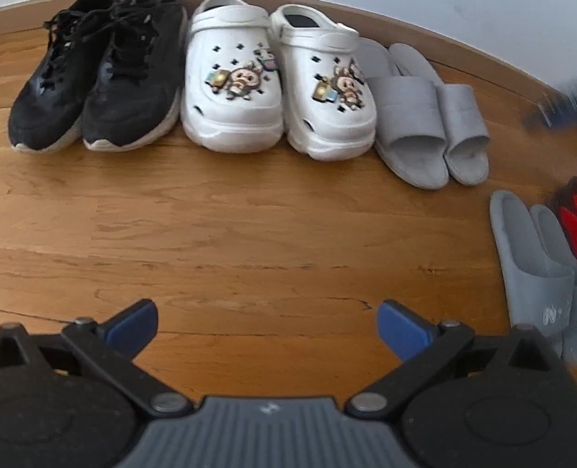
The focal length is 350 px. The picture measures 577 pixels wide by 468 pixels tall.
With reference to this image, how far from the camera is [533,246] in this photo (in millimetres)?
419

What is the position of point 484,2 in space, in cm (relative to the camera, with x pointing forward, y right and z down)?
(40.1, 33.5, -38.0)

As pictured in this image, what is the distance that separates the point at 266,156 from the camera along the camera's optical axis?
14.83 inches

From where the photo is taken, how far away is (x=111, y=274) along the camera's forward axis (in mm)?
292

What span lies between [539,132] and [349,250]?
57.0cm

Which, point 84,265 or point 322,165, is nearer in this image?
point 84,265

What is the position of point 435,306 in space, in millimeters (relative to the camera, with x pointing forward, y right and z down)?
(361, 169, 83)

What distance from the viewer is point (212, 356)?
0.290 metres

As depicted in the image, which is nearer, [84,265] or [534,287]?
[84,265]

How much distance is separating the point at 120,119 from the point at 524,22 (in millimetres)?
667

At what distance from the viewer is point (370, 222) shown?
1.240 ft

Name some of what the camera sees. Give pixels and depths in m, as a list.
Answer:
- black sneakers (103, 73): 0.293 m
- wooden floor (223, 232): 0.334 m
- white clogs (273, 85): 0.314 m
- grey slippers (431, 117): 0.384 m
- skirting board (431, 36): 0.478 m

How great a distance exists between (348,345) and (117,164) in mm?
306

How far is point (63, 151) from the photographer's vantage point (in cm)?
32.1

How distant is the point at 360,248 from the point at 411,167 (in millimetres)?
123

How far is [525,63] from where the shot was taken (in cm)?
51.0

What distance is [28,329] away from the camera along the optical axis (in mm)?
250
